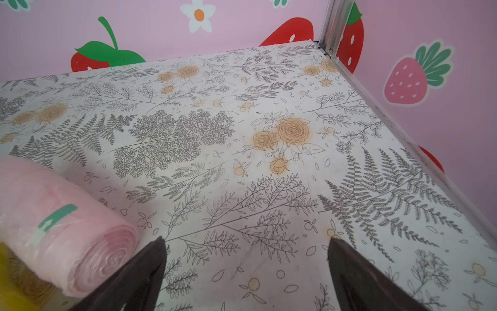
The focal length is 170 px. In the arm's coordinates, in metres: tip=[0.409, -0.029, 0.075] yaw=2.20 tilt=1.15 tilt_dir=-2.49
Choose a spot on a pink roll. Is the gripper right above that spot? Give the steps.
Pink roll: at (67, 228)
Going straight down, the gripper lands at: (250, 270)
Offset right in the picture: about -0.128 m
Offset up in the picture: about 0.018 m
Picture right, in the arm's axes = (cos(yaw), sin(yaw)) = (cos(2.20), sin(2.20)) = (-0.589, 0.808)
Picture up, in the arm's axes = (-sin(yaw), cos(yaw)) = (-0.808, -0.589)
Move = offset right * picture right + offset up * picture up = -0.128 * (-0.589, 0.808) + 0.018 * (-0.808, -0.589) = (0.061, -0.114) m
Target = tip + move = (0.409, -0.029) + (0.061, -0.114) = (0.470, -0.143) m
Length of the move = sqrt(0.061^2 + (-0.114)^2) = 0.129 m
Lined up (within 0.02 m)? 0.129 >= 0.02, so no
